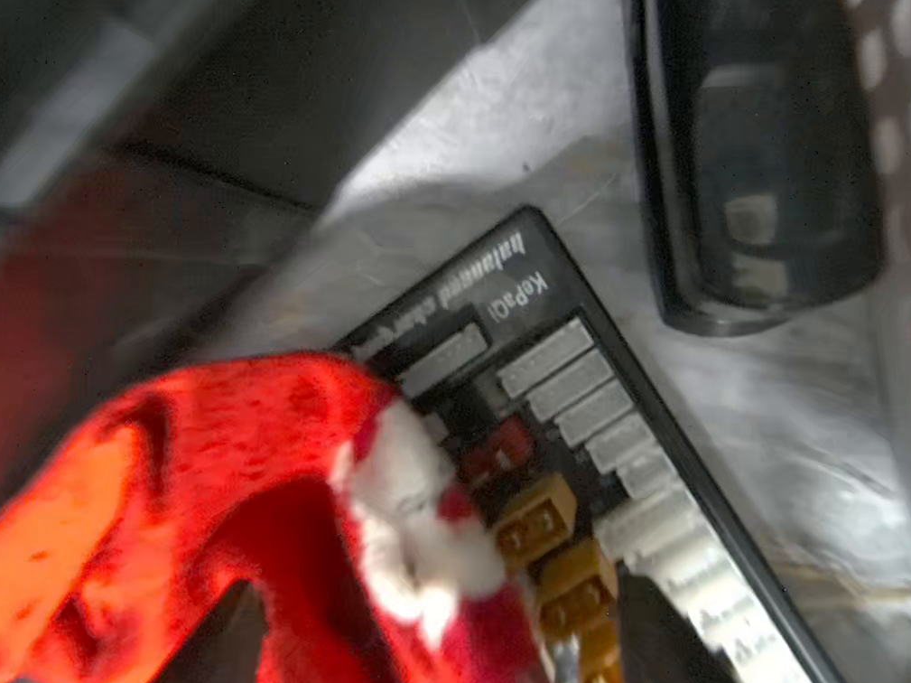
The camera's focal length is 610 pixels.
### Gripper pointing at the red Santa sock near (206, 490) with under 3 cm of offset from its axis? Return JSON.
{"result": false}

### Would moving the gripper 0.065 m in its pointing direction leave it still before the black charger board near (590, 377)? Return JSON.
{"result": false}

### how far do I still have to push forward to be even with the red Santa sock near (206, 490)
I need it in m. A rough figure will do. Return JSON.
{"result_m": 0.02}

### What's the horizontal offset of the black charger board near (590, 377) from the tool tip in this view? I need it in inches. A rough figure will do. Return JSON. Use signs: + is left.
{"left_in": -1}

